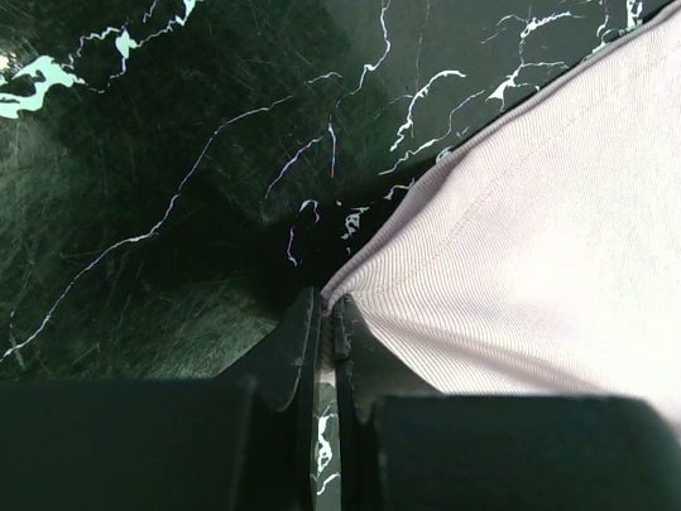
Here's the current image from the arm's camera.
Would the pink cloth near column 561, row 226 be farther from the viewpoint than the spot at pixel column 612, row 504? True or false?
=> True
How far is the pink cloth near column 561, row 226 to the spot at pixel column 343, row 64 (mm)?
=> 119 mm
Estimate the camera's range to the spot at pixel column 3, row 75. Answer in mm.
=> 116 mm
